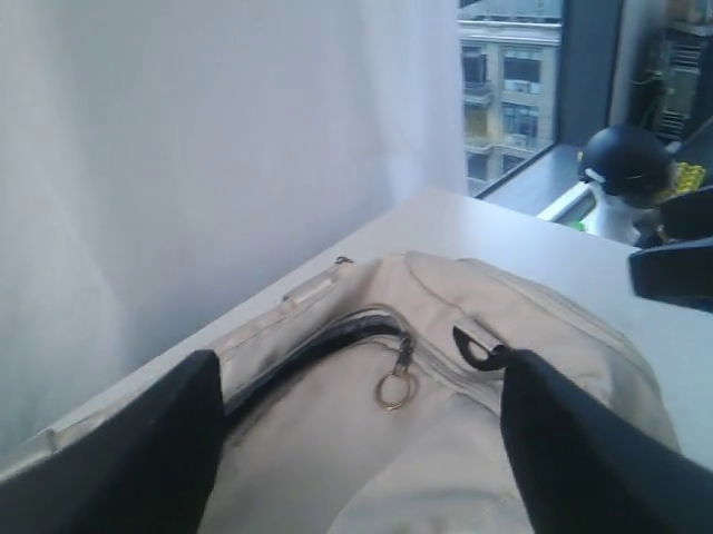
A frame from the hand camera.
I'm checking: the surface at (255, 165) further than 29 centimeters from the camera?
Yes

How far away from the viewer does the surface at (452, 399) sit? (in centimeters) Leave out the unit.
43.0

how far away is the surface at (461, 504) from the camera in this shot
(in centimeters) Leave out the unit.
34.9

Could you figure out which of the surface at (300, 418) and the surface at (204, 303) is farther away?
surface at (204, 303)

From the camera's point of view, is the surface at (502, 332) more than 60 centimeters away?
No

